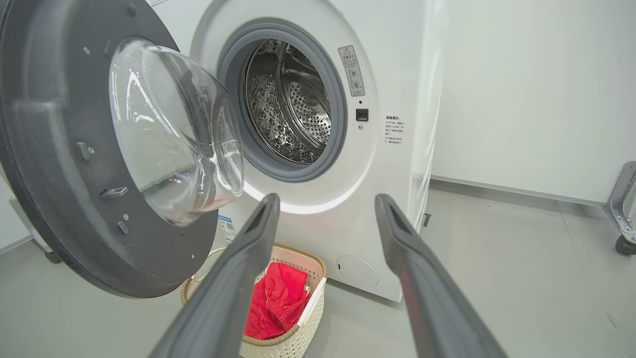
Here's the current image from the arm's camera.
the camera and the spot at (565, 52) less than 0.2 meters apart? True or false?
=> False.
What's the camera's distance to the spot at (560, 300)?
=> I'd say 0.526 meters.
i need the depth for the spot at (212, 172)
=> 0.340 meters, roughly.
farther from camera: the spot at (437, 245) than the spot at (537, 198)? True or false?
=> False.
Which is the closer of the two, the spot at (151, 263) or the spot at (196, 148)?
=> Going with the spot at (151, 263).
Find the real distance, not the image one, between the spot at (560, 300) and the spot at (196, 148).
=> Best guess: 0.800 meters.
